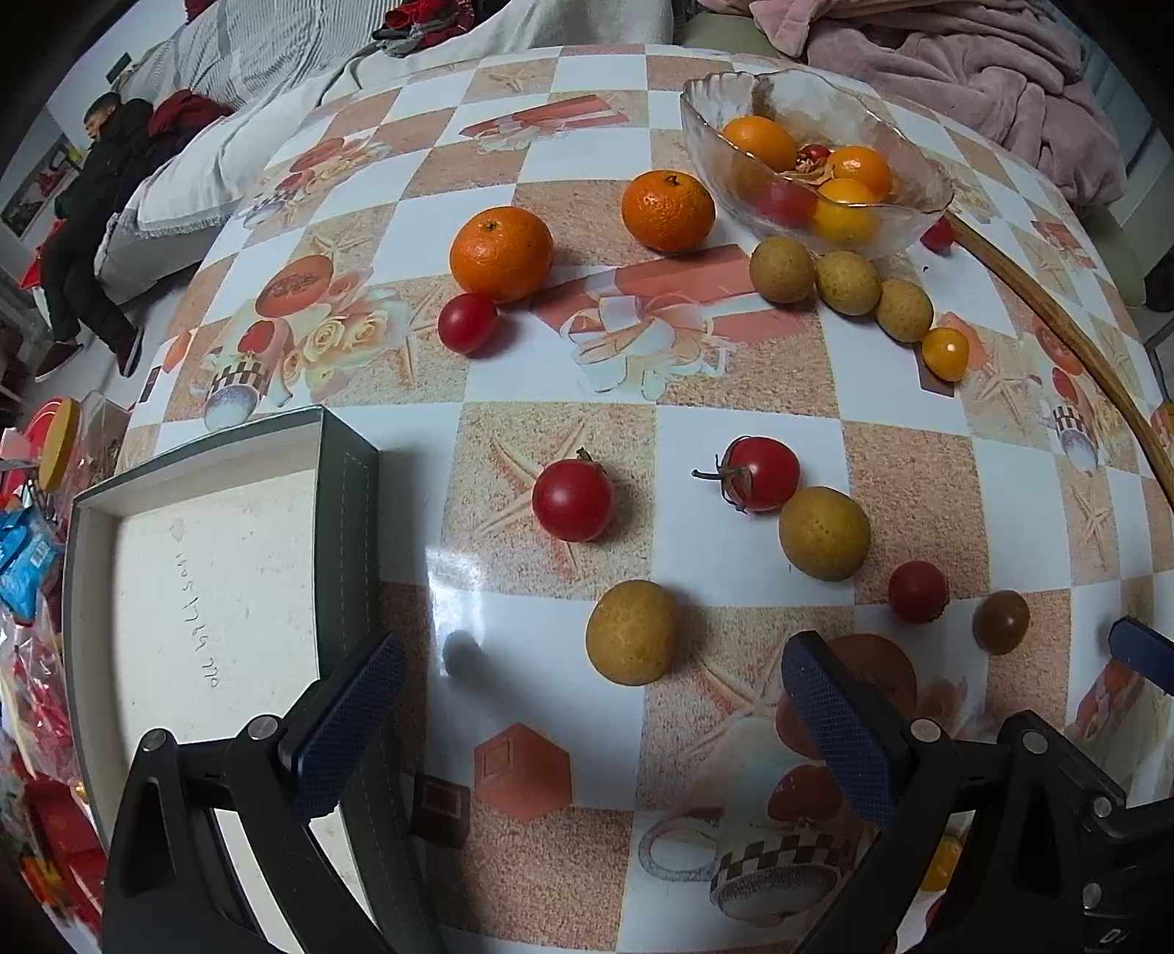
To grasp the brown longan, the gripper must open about 2.4cm.
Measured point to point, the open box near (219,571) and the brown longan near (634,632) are 16.3cm apart.
